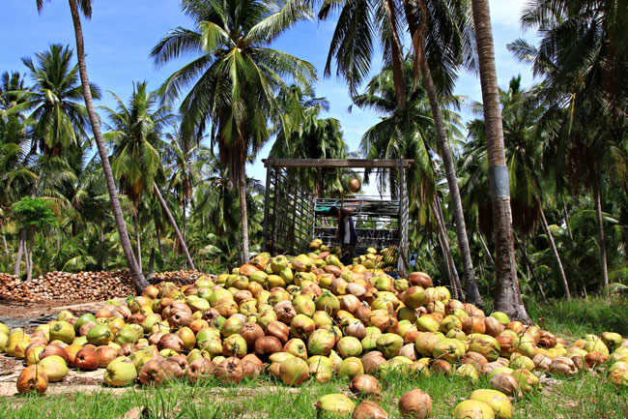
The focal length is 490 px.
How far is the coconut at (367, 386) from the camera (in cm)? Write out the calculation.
Edge pixels: (349, 385), (380, 385)
Physical span ≈ 21.7 cm
Span in the image = 380 − 349 = 31 px
Depth = focal length × physical span / span in the image = 490 × 21.7 / 31 = 343.0 cm
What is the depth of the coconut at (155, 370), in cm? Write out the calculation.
Edge pixels: (138, 372), (173, 372)
Physical span ≈ 26.0 cm
Span in the image = 173 − 138 = 35 px
Depth = focal length × physical span / span in the image = 490 × 26.0 / 35 = 364.0 cm
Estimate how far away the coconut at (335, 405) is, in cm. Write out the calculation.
Edge pixels: (316, 401), (354, 407)
Physical span ≈ 22.7 cm
Span in the image = √((354 − 316)² + (407 − 401)²) = 38 px
Depth = focal length × physical span / span in the image = 490 × 22.7 / 38 = 292.7 cm
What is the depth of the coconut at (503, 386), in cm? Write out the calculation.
Edge pixels: (490, 378), (522, 393)
Physical span ≈ 24.5 cm
Span in the image = √((522 − 490)² + (393 − 378)²) = 35 px
Depth = focal length × physical span / span in the image = 490 × 24.5 / 35 = 343.0 cm
